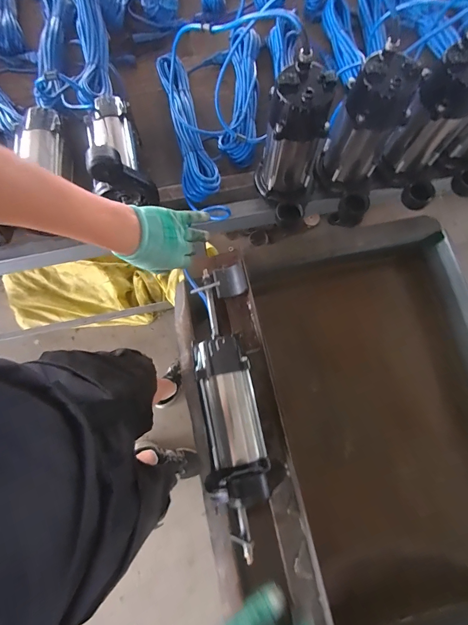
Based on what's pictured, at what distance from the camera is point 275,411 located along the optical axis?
565 mm

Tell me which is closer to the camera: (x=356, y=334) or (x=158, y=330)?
(x=356, y=334)

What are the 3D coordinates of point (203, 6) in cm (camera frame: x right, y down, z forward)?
(-7.3, -73.6, 76.8)

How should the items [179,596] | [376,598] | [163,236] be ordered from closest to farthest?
[163,236] < [376,598] < [179,596]

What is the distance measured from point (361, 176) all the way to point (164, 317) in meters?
0.972

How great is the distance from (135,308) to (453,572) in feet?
3.738

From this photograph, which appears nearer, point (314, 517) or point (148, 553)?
point (314, 517)

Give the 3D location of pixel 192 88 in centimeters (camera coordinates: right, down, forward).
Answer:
(-9.8, -53.5, 76.0)

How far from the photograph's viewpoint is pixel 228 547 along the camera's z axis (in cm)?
53.3

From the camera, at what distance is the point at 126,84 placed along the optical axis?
0.725 meters

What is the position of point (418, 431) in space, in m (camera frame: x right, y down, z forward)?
(0.410, 0.264, 0.709)

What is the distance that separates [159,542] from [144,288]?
3.259 feet

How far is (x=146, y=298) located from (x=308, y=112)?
98.1 centimetres

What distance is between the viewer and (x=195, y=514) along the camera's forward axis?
4.191 ft

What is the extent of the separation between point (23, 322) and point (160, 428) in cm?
71.7

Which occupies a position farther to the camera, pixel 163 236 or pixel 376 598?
pixel 376 598

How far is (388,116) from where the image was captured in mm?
493

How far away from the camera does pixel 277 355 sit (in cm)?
84.9

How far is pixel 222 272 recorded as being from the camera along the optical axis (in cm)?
62.0

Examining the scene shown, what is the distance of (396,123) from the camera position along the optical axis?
503 mm

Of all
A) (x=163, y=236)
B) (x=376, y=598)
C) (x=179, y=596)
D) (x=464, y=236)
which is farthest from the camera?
(x=464, y=236)

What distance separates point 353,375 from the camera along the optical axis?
2.638 feet

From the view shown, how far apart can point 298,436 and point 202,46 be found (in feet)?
3.156
